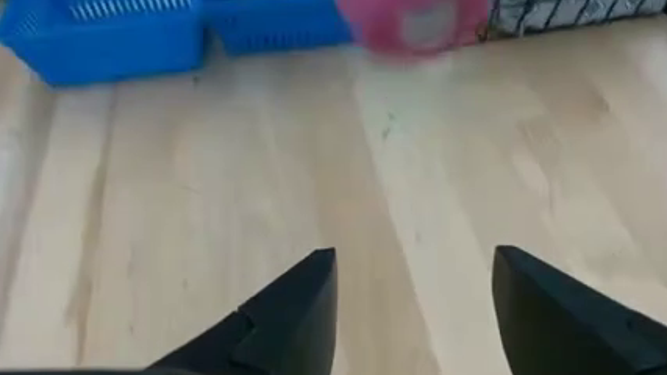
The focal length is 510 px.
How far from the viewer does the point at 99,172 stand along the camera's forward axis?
0.37 meters

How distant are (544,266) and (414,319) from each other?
0.20m

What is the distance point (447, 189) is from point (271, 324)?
10.87 inches

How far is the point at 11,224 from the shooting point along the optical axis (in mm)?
344

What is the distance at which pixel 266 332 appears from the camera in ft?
0.23

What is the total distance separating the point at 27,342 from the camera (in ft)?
0.95

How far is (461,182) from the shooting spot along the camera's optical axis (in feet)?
1.10

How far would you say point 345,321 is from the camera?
282 millimetres

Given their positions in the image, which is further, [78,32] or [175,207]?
[78,32]

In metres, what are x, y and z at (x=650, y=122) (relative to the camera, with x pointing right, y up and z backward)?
(0.232, 0.047, -0.354)

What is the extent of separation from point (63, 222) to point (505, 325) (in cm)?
32.1

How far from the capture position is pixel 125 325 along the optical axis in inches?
11.50

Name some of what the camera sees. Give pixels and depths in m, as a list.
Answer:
- blue tray (283, 14): 0.398 m

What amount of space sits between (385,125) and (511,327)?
0.951 ft

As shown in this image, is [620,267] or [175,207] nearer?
[620,267]

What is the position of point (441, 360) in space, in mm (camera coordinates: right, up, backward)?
(57, -91, -264)

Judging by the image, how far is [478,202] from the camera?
325 mm
